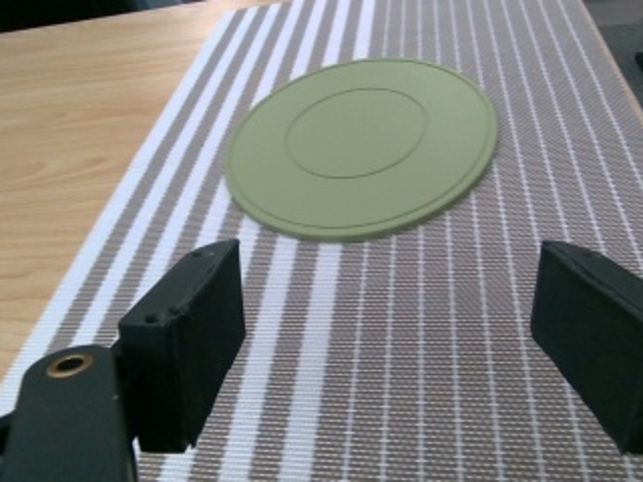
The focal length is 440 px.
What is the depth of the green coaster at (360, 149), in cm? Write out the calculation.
Actual size ≈ 15.3 cm
Edges: (230, 150), (493, 150)
Apparent size = 493 - 230 = 263 px
Depth = focal length * actual size / apparent size = 440 * 15.3 / 263 = 25.6 cm
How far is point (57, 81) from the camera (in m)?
0.390
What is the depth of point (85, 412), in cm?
5.5
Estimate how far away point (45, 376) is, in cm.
6.1
